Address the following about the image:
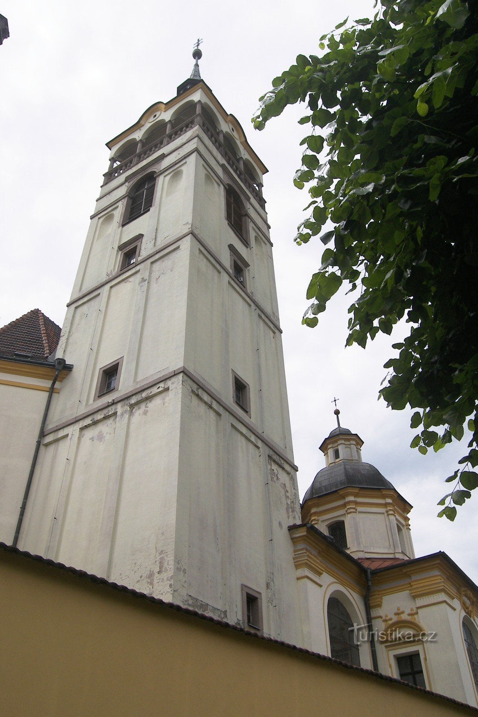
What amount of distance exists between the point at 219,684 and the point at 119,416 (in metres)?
7.23

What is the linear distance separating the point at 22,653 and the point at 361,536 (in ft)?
64.6

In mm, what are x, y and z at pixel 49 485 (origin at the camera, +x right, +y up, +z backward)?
(-3773, -2547, -12414)

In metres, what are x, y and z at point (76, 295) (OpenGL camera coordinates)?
(-4.48, 1.73, -17.09)

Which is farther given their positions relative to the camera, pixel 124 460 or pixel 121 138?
pixel 121 138

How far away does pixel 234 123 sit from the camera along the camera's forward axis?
23.6 m

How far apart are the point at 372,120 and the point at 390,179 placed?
780 mm

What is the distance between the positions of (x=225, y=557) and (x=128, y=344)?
537 cm

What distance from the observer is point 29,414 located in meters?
13.9

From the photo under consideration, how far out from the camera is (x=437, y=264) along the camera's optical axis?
5.05m

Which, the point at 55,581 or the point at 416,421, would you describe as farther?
the point at 416,421

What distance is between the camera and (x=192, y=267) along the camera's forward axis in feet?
48.4

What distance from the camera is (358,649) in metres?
15.2

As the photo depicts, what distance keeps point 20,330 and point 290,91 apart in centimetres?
1360

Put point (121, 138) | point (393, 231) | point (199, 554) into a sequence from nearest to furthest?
point (393, 231), point (199, 554), point (121, 138)

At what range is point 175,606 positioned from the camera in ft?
18.4

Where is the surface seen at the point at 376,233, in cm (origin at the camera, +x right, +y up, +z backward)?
(110, 100, -496)

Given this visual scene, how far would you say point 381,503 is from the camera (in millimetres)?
23641

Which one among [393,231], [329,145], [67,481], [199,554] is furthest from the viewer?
[67,481]

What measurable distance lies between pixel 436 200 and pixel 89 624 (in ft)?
13.8

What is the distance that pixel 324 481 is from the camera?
25.5 meters

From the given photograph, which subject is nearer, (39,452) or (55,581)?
(55,581)

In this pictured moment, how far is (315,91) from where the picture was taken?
5605mm
